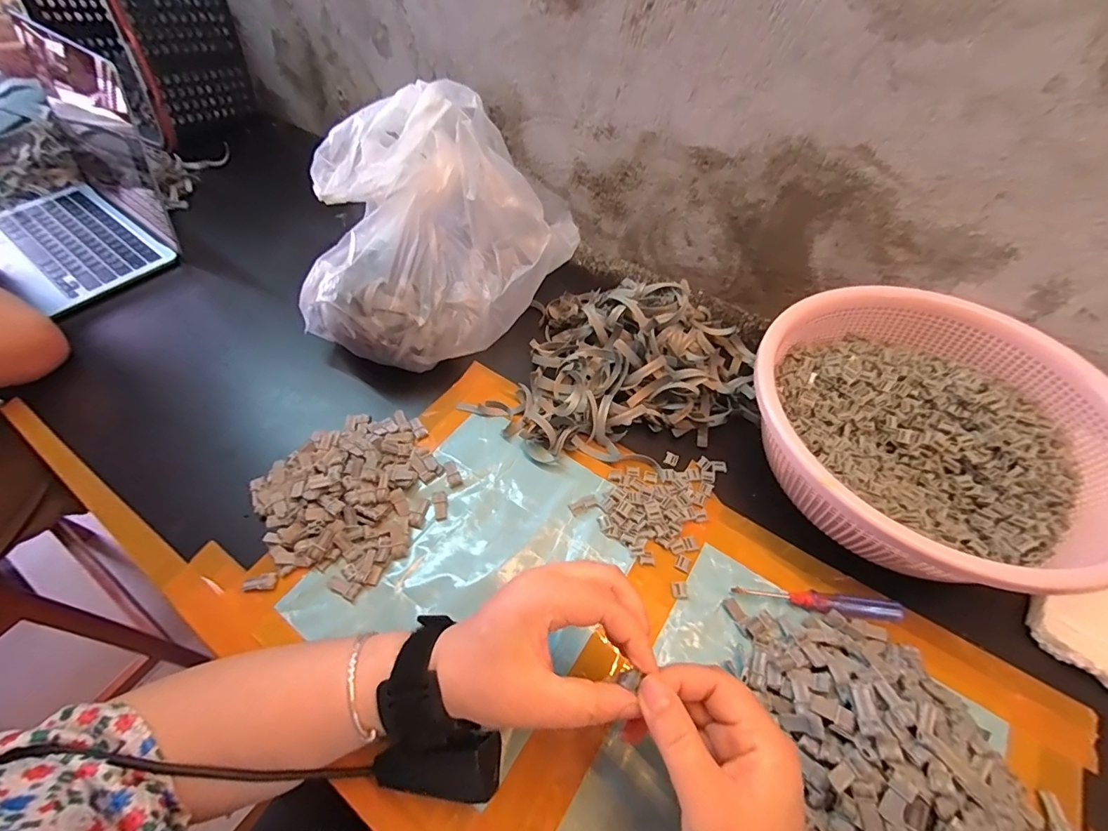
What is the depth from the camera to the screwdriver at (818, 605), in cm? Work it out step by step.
Edges: (733, 592), (904, 613)
Physical span across the view ≈ 13.3 cm
Span in pixels = √((904 - 733)² + (613 - 592)²) = 172 px
Focal length ≈ 470 px
Depth = focal length × physical span / span in pixels = 470 × 13.3 / 172 = 36.3 cm
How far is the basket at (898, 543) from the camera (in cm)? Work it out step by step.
Edges: (763, 440), (1107, 440)
Physical span across the view ≈ 28.7 cm
Span in pixels = 1107 - 763 = 344 px
Depth = focal length × physical span / span in pixels = 470 × 28.7 / 344 = 39.2 cm
